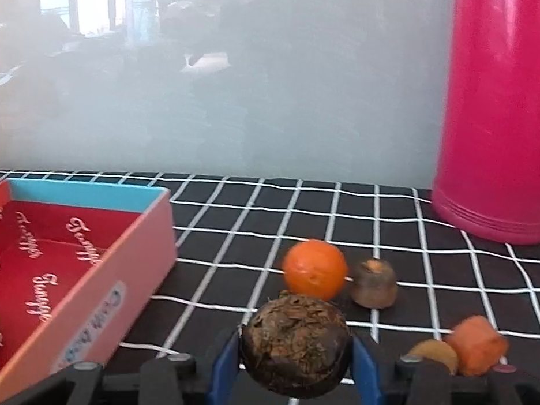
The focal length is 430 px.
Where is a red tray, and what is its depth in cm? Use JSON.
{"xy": [67, 259], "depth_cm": 30.8}
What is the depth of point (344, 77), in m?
0.43
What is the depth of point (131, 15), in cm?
42.5
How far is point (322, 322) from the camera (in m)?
0.12
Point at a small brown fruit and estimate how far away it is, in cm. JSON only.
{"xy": [374, 288], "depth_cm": 26.4}
